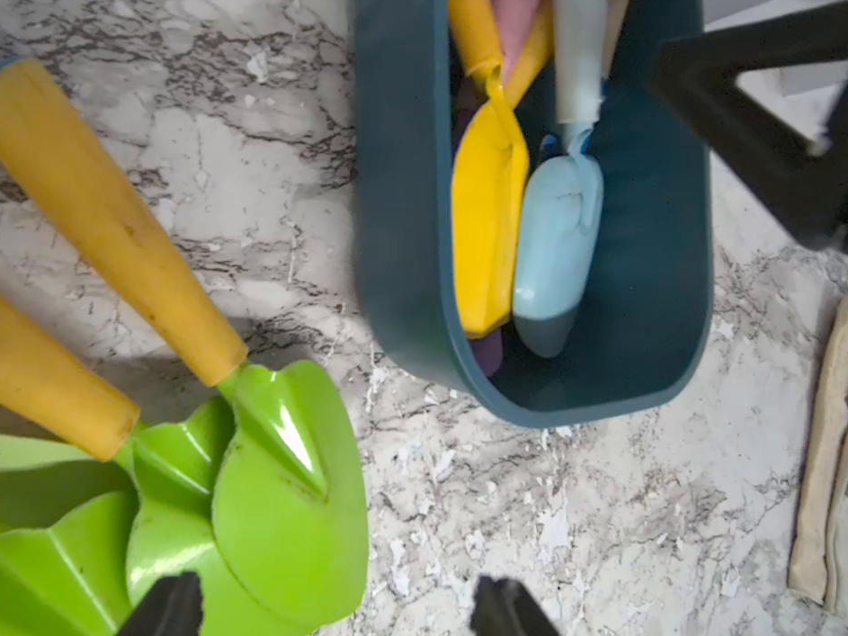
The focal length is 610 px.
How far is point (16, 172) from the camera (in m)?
0.163
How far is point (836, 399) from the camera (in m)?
0.488
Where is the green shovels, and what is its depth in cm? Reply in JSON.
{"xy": [269, 500], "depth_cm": 18.9}
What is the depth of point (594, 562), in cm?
32.2
